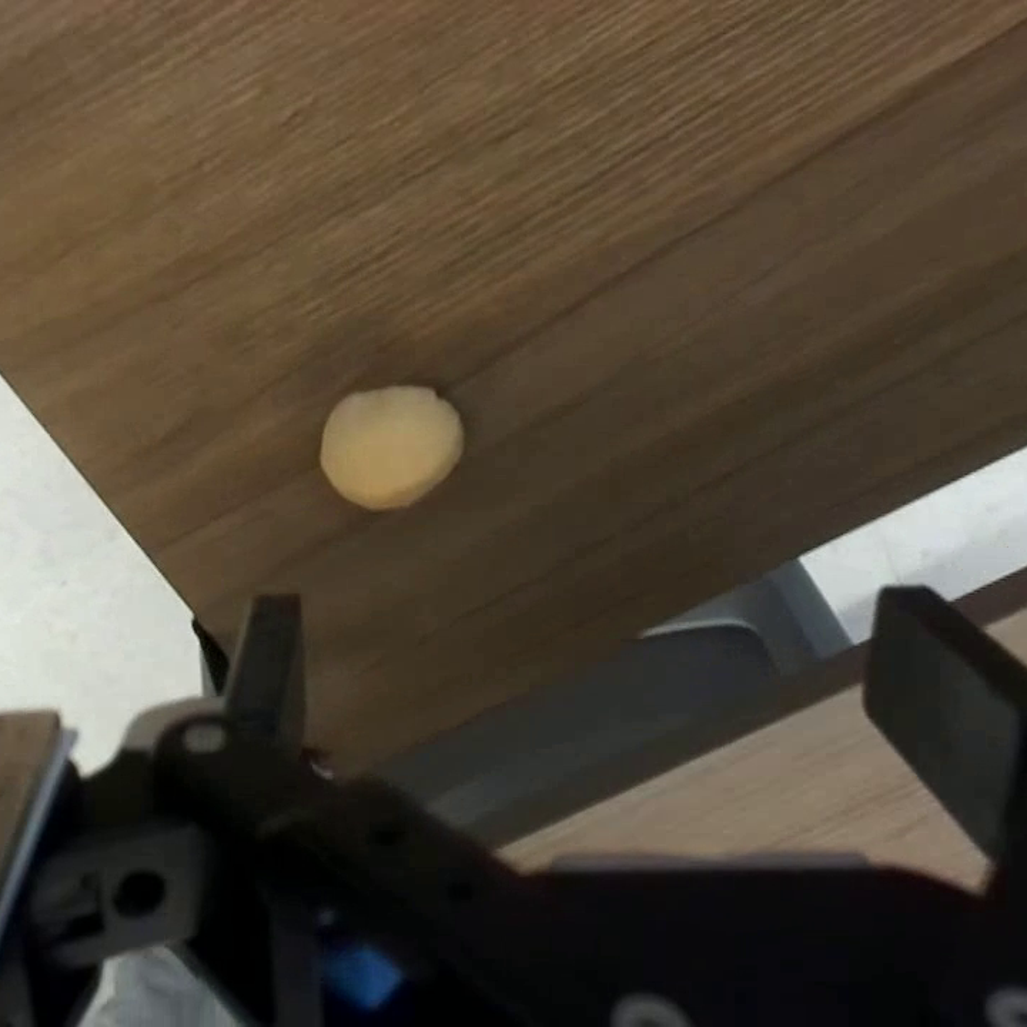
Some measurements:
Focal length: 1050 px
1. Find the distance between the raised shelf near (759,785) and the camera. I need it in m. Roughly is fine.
0.32 m.
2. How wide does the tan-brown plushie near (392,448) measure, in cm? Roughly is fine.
Around 5 cm across.
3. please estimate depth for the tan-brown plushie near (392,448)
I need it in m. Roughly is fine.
Estimated at 0.36 m.
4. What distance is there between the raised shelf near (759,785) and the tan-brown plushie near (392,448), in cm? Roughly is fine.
They're about 16 cm apart.
